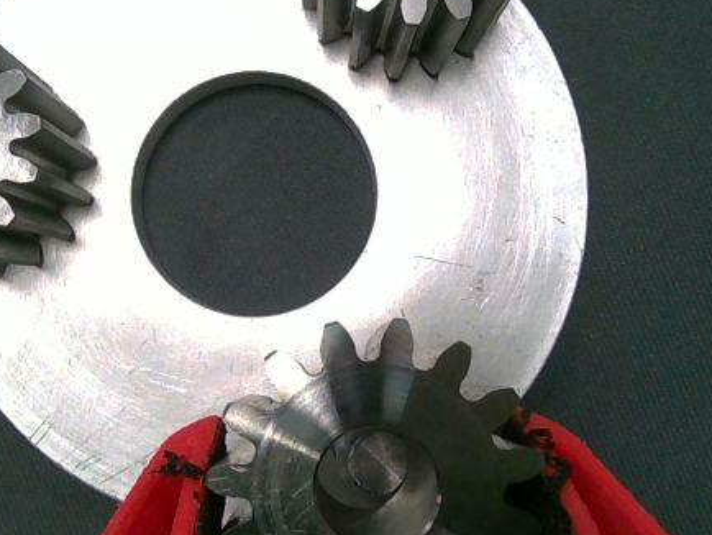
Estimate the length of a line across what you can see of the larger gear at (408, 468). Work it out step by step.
Real size ≈ 3.3 cm
Endpoints: (249, 511), (506, 443)
Size in the image = √((506 − 249)² + (511 − 443)²) = 266 px
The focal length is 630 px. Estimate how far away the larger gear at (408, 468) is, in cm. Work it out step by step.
Depth = focal length × real size ÷ size in the image = 630 × 3.3 ÷ 266 = 7.8 cm
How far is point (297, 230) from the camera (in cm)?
14.0
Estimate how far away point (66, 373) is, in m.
0.133
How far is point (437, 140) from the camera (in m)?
0.134
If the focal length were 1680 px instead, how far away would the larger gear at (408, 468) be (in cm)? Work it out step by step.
Depth = focal length × real size ÷ size in the image = 1680 × 3.3 ÷ 266 = 20.8 cm
